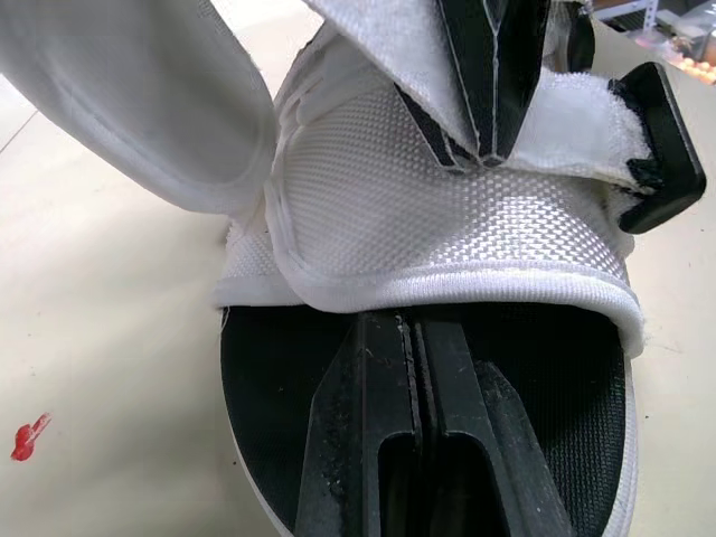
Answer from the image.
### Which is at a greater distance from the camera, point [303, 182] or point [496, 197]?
Point [303, 182] is farther.

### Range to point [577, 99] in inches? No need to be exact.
3 inches.

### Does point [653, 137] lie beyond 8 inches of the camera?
No.

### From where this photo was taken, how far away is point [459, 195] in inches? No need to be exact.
Estimated at 3 inches.

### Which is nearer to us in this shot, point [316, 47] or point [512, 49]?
Point [512, 49], by the look of it.

